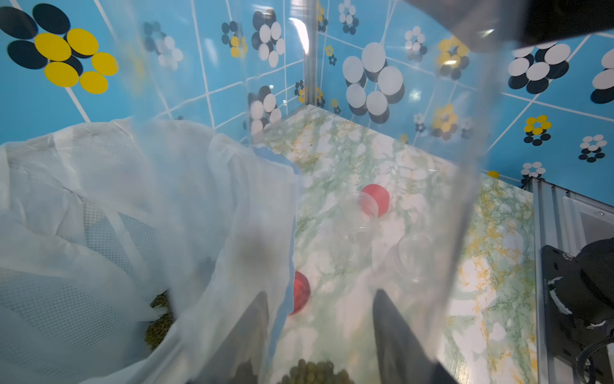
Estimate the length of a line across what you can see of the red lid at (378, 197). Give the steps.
Physical span: about 7.4 cm
Edge pixels: (370, 184), (387, 210)
Apparent span = sqrt((387 - 370)^2 + (210 - 184)^2) = 31 px
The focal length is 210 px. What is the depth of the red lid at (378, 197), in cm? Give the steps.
Depth = focal length * physical span / apparent span = 210 * 7.4 / 31 = 50.1 cm
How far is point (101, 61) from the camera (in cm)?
35.5
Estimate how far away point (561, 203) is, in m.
0.520
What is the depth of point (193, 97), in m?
0.488
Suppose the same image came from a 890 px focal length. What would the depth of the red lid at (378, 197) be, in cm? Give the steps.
Depth = focal length * physical span / apparent span = 890 * 7.4 / 31 = 212.5 cm
